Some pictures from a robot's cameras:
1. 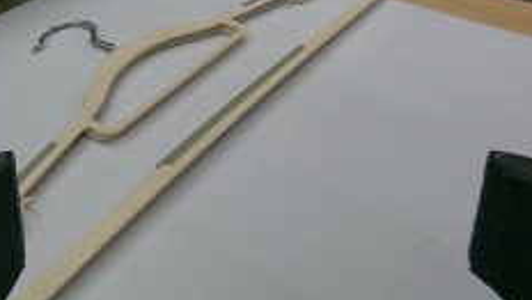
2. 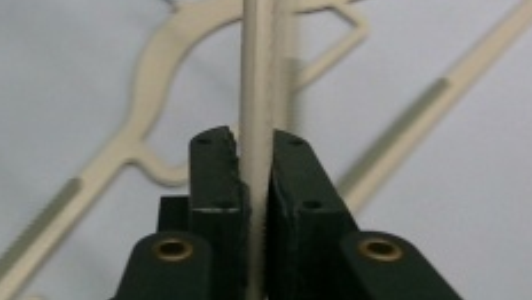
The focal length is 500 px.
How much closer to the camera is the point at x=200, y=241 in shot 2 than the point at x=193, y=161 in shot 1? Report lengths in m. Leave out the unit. 0.228
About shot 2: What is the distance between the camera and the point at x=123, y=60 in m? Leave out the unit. 0.220
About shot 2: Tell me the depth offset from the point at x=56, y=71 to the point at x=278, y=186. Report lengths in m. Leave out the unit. -0.119
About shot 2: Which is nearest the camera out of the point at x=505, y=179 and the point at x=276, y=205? point at x=276, y=205
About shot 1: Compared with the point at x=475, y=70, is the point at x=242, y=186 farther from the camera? no
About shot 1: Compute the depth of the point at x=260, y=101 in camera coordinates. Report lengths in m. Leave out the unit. 0.343
